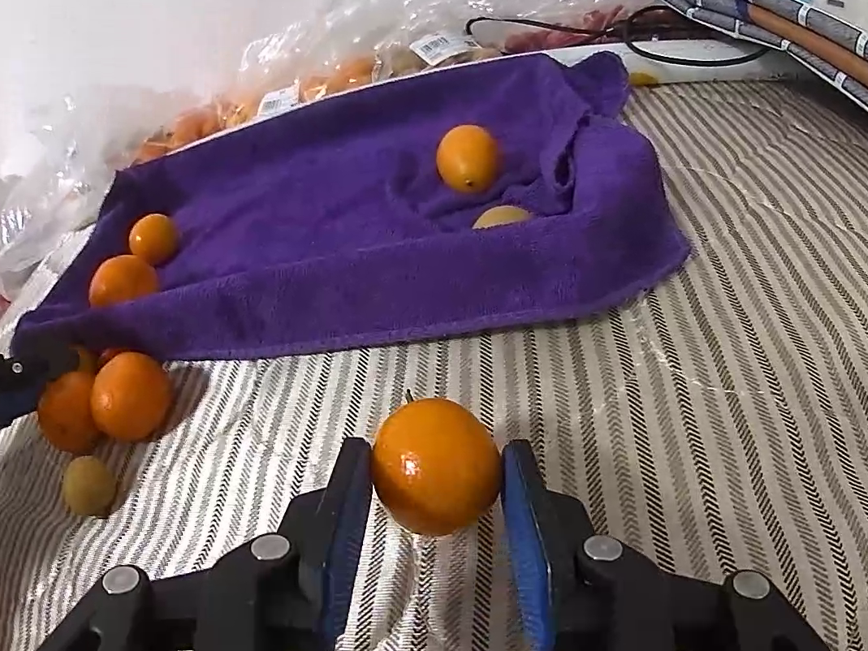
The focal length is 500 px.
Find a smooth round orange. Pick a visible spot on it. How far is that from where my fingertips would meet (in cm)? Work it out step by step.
Where the fingertips would meet: pixel (440, 463), depth ≈ 12.9 cm
Smooth round orange: pixel (437, 468), depth ≈ 10.4 cm
Ahead = object depth − fingertip depth = 10.4 − 12.9 = -2.5 cm
Right of the fingertips ≈ -0.1 cm
Down from the fingertips ≈ -0.6 cm
Distance = √(ahead² + right² + down²) = √((-2.5)² + (-0.1)² + (-0.6)²) = 2.6 cm
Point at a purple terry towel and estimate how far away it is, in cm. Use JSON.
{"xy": [320, 222], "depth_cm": 26.3}
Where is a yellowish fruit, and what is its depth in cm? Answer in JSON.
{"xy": [90, 486], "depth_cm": 16.0}
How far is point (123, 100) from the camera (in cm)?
38.4
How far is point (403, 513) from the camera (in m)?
0.11
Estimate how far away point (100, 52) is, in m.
0.44
